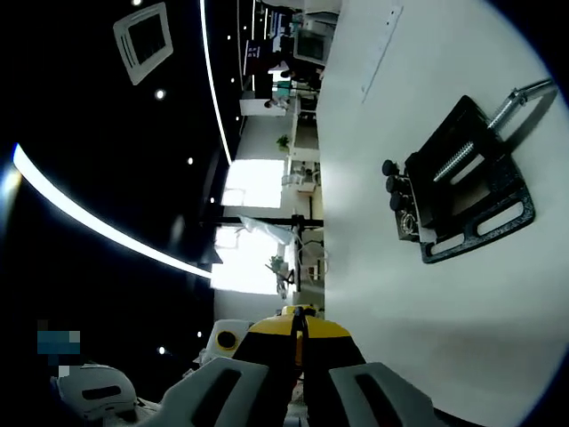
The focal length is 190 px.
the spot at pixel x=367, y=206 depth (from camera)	0.36 meters.
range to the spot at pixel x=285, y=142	3.66 meters.
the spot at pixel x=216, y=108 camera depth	3.22 meters.
